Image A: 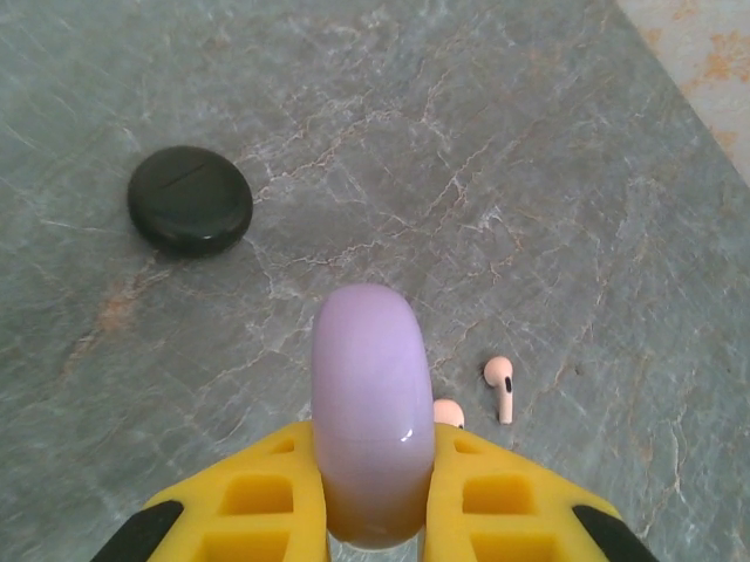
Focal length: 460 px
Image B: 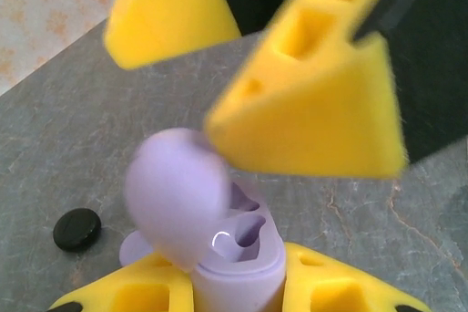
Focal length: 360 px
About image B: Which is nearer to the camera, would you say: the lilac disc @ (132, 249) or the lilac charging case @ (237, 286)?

lilac charging case

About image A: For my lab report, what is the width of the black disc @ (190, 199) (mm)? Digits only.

48

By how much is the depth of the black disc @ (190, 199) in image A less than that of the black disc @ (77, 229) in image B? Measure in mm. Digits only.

194

